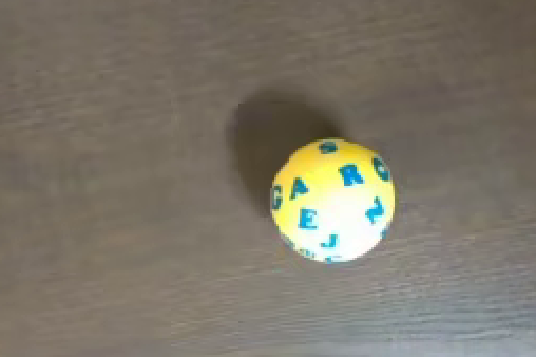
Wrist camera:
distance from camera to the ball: 0.34m.
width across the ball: 0.06m.
